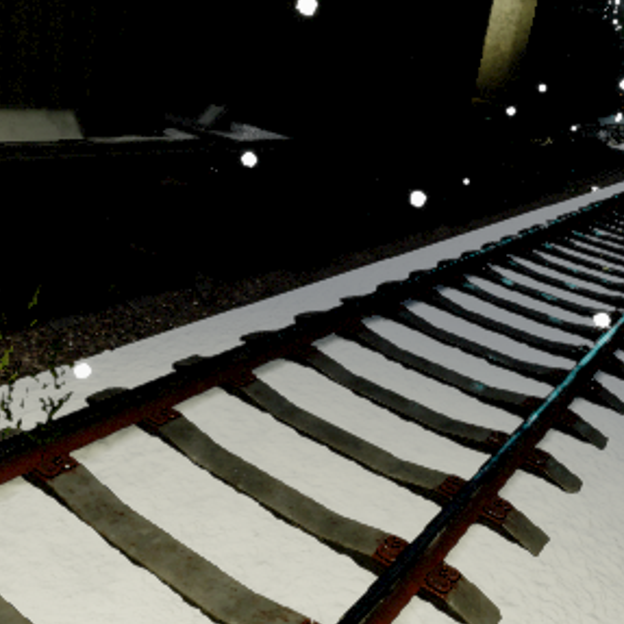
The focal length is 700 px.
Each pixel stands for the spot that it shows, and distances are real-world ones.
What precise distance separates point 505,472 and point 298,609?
175cm

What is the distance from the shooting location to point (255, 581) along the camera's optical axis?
3769 millimetres

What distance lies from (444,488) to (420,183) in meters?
10.6

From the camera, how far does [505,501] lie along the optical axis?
436cm

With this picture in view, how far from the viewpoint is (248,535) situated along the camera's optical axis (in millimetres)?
4032

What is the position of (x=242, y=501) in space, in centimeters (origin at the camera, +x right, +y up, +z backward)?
(-37, -108, -430)

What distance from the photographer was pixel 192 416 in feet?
16.4

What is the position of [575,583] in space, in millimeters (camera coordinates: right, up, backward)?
(1528, -1533, -3989)

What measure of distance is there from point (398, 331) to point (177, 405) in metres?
2.59

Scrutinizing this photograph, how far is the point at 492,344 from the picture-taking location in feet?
22.8

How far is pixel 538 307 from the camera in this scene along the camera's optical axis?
26.9 ft

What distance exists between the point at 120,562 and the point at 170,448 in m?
0.93

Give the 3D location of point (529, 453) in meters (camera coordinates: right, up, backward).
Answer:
(1.57, -0.98, -4.90)

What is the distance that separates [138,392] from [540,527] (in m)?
2.69

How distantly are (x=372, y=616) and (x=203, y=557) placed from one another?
95 cm

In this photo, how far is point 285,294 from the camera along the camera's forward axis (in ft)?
25.4

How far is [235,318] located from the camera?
6884 millimetres

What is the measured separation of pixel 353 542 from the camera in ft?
13.0
